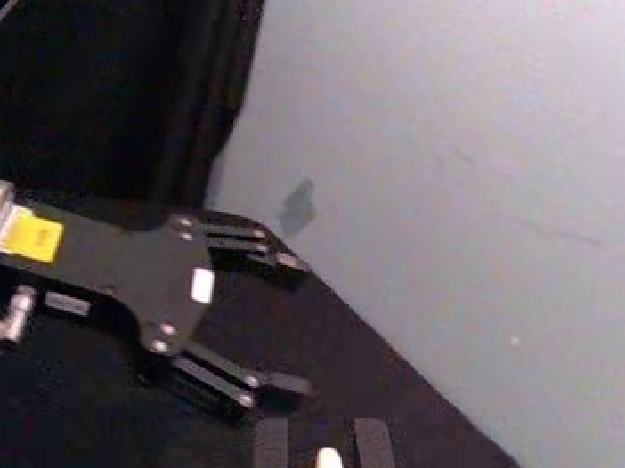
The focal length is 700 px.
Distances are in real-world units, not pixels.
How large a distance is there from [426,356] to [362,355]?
2.19 inches

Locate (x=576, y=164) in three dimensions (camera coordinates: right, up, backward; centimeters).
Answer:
(18.6, 4.9, -49.9)

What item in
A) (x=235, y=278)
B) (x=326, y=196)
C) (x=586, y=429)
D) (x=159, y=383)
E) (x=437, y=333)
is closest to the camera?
(x=159, y=383)

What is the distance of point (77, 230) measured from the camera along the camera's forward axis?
31.6 centimetres

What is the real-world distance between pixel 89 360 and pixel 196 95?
505 millimetres

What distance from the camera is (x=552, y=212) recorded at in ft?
1.681

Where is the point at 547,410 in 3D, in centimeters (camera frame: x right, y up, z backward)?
(16.6, -12.5, -50.3)

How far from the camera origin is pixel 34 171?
89.1cm

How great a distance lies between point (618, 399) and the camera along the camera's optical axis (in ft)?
1.507

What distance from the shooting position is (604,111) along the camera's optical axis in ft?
1.585

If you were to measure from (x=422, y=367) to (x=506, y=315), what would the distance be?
0.334 ft

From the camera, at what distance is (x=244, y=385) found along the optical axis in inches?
11.62

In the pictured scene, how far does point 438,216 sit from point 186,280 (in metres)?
0.338

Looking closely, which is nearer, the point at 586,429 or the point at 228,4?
the point at 586,429

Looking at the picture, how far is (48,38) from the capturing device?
2.748ft

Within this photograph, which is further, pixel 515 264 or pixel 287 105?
pixel 287 105

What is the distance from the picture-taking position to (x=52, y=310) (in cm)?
30.4

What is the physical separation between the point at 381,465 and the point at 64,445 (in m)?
0.306

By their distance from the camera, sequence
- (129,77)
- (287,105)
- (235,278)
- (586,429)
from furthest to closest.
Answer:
(129,77)
(287,105)
(235,278)
(586,429)

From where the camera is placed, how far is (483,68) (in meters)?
0.579

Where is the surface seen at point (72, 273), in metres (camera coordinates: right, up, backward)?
(-0.103, -0.017, -0.297)

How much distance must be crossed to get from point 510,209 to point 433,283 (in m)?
0.101

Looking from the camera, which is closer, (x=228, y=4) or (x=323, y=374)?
(x=323, y=374)
